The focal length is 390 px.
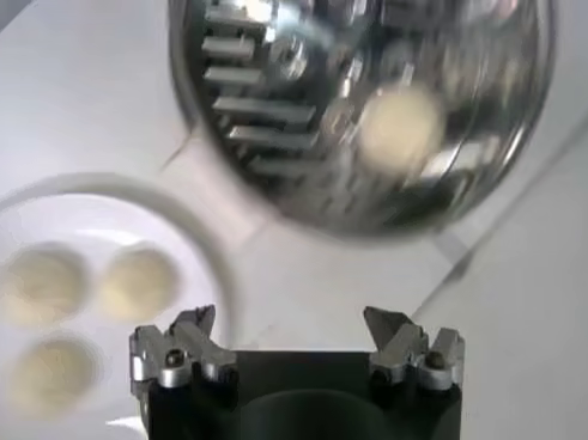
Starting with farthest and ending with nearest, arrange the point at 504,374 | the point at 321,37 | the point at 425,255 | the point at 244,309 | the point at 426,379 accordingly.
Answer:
the point at 504,374
the point at 425,255
the point at 244,309
the point at 321,37
the point at 426,379

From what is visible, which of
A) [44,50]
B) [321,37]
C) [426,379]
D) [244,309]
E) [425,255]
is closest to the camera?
[426,379]

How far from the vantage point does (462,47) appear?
1.216ft

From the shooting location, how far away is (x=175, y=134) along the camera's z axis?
0.45 m

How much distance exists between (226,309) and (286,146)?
0.24m

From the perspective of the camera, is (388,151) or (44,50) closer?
(388,151)

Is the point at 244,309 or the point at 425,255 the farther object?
the point at 425,255

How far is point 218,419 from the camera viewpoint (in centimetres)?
12.5

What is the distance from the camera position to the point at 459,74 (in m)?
0.37

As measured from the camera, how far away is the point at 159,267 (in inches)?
17.99

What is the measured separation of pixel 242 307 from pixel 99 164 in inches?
9.61

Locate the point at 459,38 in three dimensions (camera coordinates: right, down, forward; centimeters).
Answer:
(15.2, -16.7, 36.9)

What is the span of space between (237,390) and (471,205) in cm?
26.4

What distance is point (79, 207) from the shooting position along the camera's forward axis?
1.364 feet

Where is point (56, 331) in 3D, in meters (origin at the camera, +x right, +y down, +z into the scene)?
(-0.276, 0.130, 0.437)

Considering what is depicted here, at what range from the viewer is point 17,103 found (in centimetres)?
40.3

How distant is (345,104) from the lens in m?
0.36

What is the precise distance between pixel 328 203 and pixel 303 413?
0.25m

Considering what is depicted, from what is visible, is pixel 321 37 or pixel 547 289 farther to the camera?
pixel 547 289

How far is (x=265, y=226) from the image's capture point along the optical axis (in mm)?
498

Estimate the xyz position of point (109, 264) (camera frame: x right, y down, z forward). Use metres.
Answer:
(-0.215, 0.052, 0.444)

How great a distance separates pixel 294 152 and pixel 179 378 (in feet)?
0.81

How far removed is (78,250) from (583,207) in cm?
73.4
